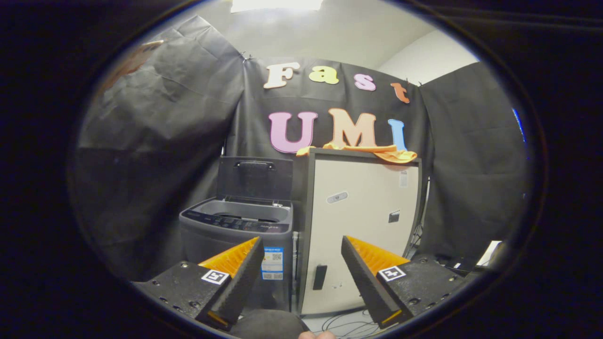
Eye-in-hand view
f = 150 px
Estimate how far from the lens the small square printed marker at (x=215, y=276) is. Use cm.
5.9 centimetres

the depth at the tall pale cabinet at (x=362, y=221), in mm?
378 millimetres

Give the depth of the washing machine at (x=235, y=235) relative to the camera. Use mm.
324 millimetres

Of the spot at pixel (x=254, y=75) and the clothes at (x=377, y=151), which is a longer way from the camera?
the spot at pixel (x=254, y=75)

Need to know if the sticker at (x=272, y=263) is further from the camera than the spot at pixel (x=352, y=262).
yes

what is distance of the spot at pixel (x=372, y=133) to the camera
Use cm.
90.0 centimetres

